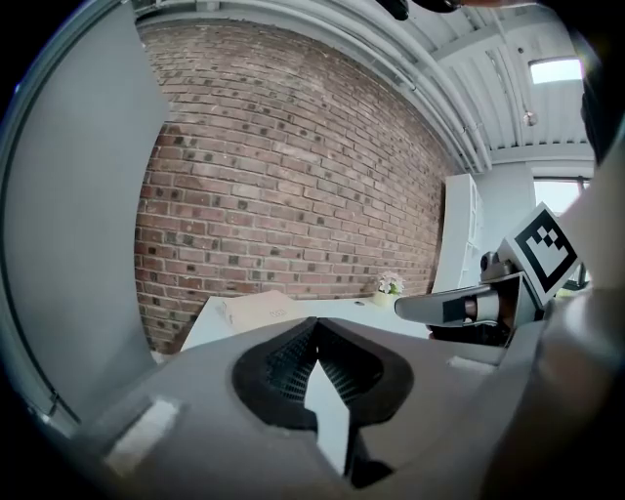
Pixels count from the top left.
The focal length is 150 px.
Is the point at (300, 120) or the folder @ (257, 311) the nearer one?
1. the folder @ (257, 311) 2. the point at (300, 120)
1. the folder @ (257, 311)

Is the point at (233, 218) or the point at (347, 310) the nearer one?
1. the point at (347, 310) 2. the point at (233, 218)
2. the point at (233, 218)

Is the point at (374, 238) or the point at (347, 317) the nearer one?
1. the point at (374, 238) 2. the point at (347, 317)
2. the point at (347, 317)

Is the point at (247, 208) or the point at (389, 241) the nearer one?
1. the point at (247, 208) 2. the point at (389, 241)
1. the point at (247, 208)

